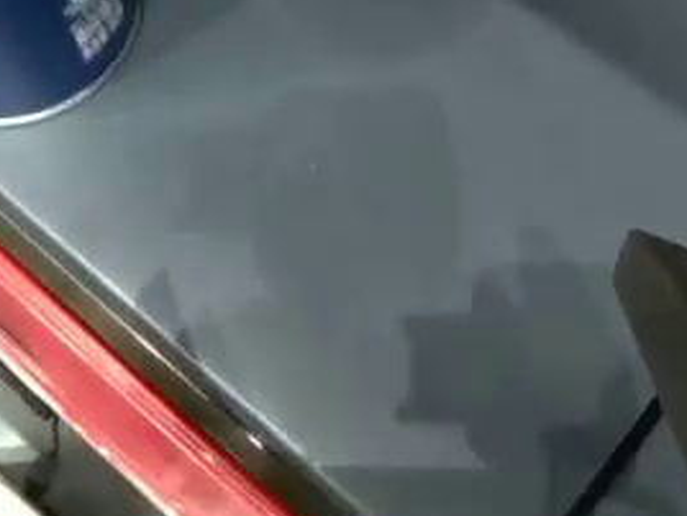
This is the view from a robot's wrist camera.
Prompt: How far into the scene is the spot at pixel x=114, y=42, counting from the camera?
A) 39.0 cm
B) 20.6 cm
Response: B)

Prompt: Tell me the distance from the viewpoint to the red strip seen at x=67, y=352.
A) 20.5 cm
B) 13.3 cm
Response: A)

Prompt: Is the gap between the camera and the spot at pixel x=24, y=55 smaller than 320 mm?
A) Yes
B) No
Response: A)

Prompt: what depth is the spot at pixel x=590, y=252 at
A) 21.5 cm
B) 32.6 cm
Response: A)

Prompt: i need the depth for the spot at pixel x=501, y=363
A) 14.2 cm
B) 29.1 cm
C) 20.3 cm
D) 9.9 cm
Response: C)

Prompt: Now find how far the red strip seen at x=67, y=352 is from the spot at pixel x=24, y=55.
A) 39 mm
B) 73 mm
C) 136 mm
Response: B)

